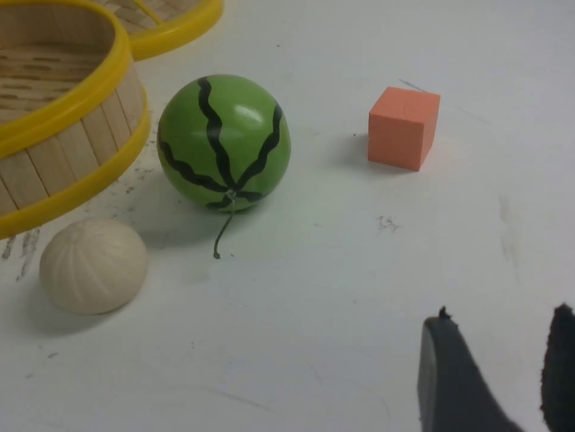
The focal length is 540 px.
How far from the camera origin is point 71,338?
0.266 metres

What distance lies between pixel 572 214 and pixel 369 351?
14.2 centimetres

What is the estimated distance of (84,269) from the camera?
25.6cm

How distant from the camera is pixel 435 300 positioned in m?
0.262

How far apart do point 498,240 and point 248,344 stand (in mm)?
141

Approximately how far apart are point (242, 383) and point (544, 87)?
29.9 cm

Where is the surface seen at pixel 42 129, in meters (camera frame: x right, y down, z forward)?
(-0.135, -0.047, 0.302)

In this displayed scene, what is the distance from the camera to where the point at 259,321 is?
0.263 meters

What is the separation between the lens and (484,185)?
0.319 meters

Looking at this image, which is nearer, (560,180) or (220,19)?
(560,180)

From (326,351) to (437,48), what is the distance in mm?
298

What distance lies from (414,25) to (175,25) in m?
0.209

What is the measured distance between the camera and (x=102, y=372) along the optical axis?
25.0 centimetres

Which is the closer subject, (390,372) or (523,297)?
(390,372)

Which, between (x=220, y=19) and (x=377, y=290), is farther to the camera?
(x=220, y=19)

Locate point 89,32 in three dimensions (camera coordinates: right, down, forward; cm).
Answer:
(-15.3, -14.1, 42.4)

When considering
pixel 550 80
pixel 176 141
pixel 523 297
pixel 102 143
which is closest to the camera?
pixel 523 297

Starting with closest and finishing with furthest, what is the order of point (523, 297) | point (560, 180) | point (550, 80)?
point (523, 297), point (560, 180), point (550, 80)

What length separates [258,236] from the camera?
306mm

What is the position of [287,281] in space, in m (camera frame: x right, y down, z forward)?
(0.000, 0.034, 0.280)

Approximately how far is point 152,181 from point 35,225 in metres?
0.074

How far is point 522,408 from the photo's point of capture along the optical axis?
21.9 centimetres

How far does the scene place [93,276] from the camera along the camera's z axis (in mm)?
257
